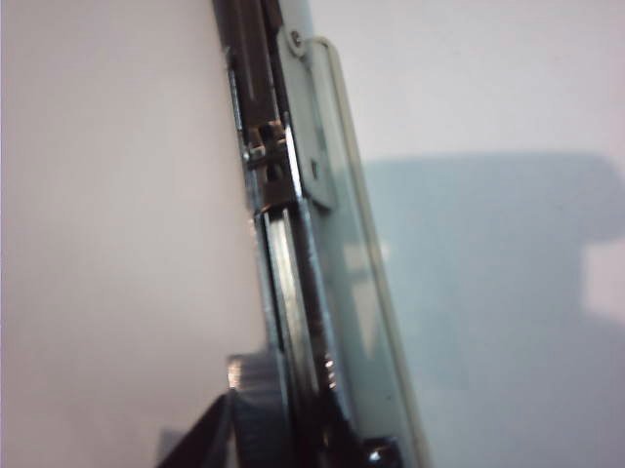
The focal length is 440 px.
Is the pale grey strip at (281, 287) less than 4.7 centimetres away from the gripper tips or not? yes
